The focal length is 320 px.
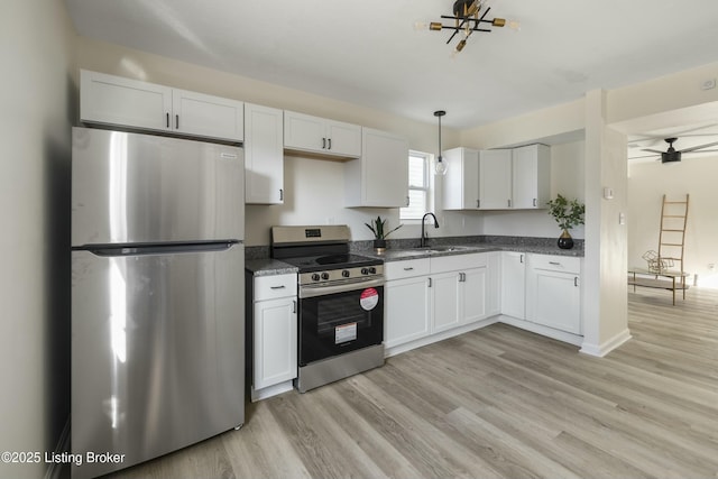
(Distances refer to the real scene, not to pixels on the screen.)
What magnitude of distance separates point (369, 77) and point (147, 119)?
5.68 ft

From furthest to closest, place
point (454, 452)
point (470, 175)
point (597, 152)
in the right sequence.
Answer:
point (470, 175) > point (597, 152) > point (454, 452)

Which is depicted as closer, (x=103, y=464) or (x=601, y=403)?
(x=103, y=464)

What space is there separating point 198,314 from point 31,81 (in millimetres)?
1278

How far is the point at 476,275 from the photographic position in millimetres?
3566

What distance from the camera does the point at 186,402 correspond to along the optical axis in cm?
175

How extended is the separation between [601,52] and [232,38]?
8.71ft

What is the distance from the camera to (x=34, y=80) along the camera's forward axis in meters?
1.41

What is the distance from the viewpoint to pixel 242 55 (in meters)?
2.39

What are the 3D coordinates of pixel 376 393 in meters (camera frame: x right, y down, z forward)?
(0.13, 1.14, 2.35)

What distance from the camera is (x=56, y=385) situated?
5.50ft

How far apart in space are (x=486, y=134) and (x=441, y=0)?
2657 mm

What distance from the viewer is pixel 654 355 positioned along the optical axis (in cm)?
297

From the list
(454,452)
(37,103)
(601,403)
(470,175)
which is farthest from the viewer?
(470,175)

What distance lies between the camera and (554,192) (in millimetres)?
3936

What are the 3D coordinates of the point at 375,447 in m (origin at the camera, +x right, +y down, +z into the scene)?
(0.09, 1.17, 1.79)

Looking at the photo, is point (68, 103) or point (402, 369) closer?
point (68, 103)

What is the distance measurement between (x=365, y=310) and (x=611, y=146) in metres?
2.89

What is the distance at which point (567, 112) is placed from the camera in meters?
3.37

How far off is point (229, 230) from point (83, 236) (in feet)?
2.13

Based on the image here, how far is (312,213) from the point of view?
10.3 feet

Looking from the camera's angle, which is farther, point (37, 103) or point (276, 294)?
point (276, 294)

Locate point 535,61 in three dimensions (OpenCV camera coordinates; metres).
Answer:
(1.38, -1.39, 2.48)
